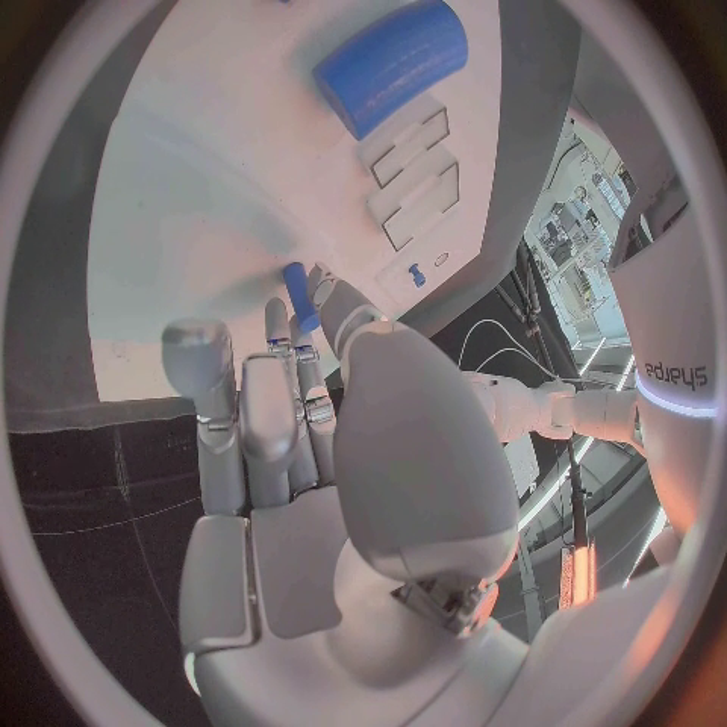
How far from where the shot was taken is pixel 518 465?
883 mm

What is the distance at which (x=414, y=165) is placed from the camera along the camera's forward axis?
0.10 metres

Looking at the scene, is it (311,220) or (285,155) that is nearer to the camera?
(285,155)

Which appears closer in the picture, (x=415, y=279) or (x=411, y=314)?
(x=415, y=279)

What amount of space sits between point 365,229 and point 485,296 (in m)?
0.73

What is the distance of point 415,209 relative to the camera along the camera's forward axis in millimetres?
131

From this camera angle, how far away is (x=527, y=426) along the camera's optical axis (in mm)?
332

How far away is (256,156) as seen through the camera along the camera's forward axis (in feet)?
0.24

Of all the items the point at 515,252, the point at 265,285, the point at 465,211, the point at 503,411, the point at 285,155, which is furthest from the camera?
the point at 515,252

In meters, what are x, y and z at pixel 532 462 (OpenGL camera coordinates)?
(1.029, -0.470, -0.876)

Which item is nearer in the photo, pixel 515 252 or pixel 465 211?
pixel 465 211

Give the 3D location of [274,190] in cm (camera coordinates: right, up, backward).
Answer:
(-4.4, 7.5, -9.0)

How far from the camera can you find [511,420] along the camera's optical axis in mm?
316

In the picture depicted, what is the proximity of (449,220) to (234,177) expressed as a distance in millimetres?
200

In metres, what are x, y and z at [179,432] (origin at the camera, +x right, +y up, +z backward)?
(-0.648, -0.204, -0.562)

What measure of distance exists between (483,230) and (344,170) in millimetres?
248

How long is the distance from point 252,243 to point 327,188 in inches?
2.10

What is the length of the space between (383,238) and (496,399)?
0.991 feet

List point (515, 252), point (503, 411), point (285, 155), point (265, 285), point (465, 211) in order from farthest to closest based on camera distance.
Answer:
point (515, 252) > point (503, 411) > point (465, 211) > point (265, 285) > point (285, 155)

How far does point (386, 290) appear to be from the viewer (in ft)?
0.81

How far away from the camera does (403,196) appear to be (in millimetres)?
120

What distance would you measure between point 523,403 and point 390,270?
350mm

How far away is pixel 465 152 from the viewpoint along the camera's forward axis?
4.61 inches
